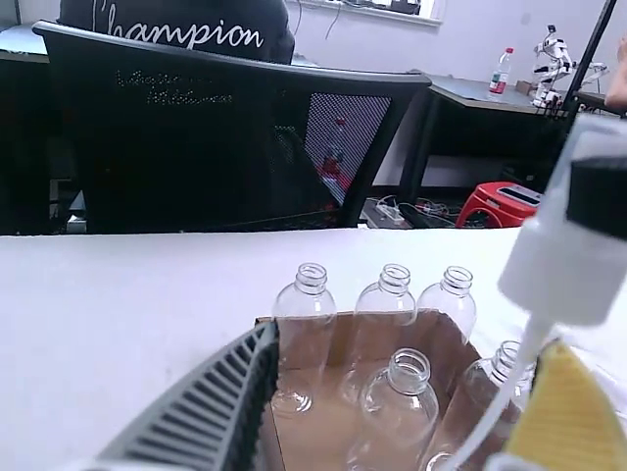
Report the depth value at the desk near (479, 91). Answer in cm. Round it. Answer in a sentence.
In this image, the depth of the desk near (479, 91) is roughly 202 centimeters.
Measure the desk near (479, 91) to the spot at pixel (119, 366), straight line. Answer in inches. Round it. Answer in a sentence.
Going straight from the desk near (479, 91) to the spot at pixel (119, 366) covers 81 inches.
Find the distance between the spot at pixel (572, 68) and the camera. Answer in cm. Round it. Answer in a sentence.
The distance between the lens and the spot at pixel (572, 68) is 207 centimeters.
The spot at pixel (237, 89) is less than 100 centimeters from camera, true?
yes
